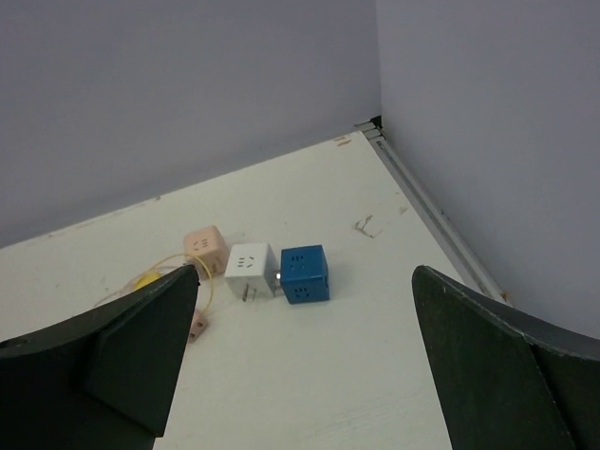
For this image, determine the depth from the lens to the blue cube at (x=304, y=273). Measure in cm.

Maybe 49.7 cm.

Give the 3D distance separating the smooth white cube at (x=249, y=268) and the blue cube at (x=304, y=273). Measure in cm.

It's about 8.1 cm.

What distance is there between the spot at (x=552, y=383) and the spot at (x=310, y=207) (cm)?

Close to 60.5 cm.

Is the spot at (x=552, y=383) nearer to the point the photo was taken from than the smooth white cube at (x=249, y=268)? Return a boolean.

true

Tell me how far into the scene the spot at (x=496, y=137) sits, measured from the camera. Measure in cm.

Around 43.8 cm.

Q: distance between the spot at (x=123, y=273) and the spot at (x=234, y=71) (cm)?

Close to 40.8 cm.

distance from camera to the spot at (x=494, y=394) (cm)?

It's roughly 8.2 cm from the lens.

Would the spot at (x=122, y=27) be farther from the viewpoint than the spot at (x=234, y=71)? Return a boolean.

false

